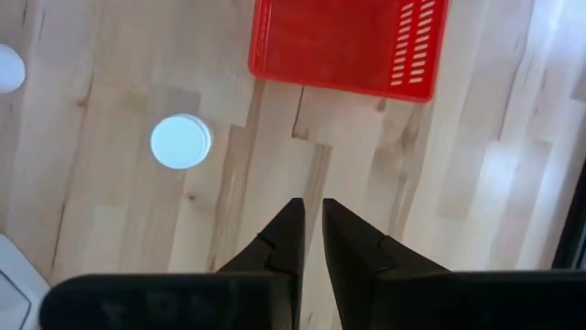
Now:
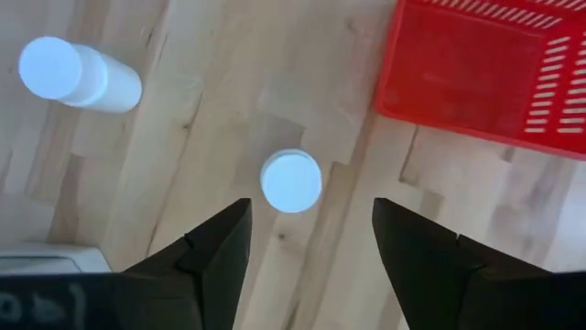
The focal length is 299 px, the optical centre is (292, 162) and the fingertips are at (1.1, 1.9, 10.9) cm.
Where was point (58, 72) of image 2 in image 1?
out of view
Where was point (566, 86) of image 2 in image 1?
[413, 44]
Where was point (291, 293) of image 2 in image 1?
[208, 248]
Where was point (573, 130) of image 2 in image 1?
[418, 80]
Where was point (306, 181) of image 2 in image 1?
[190, 140]
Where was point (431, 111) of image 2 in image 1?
[312, 72]
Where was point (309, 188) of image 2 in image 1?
[193, 146]
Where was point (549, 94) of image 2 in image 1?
[404, 51]
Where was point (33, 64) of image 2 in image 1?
out of view
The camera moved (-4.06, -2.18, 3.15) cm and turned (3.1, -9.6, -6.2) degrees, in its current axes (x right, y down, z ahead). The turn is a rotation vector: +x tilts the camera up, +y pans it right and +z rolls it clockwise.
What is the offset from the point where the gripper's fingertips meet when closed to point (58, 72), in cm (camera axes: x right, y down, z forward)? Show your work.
In image 1: out of view, so can't triangulate
Depth by eye ≈ 16.9 cm
Right of the camera ≈ -13.4 cm
Down from the camera ≈ -5.1 cm
From the fingertips = (right, down, depth) - fingertips = (-13.4, -5.1, 16.9) - (1.1, 1.9, 10.9) = (-14.5, -7.0, 6.0) cm
Between the fingers? no
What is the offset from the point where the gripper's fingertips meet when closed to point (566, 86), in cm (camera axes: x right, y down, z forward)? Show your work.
In image 1: (413, 44)
Lens distortion: small
With the camera's turn undone = (413, 44) rotated by (-3.1, 9.6, 6.2) degrees = (486, 70)
Parallax in x = 486 - 566 = -80 px
Pixels from centre = 486 - 292 = 194 px
Depth = (focal length × move right - pixels from centre × move ahead) / parallax = (299 × (-4.06) - 194 × 3.15) / (-80) = (-1213.94 - 611.1) / (-80) = -1825.04 / (-80) = 22.8 cm
Right of the camera ≈ 21.2 cm
Down from the camera ≈ -5.8 cm
From the fingertips = (right, down, depth) - fingertips = (21.2, -5.8, 22.8) - (1.1, 1.9, 10.9) = (20.1, -7.7, 11.9) cm
Between the fingers? no
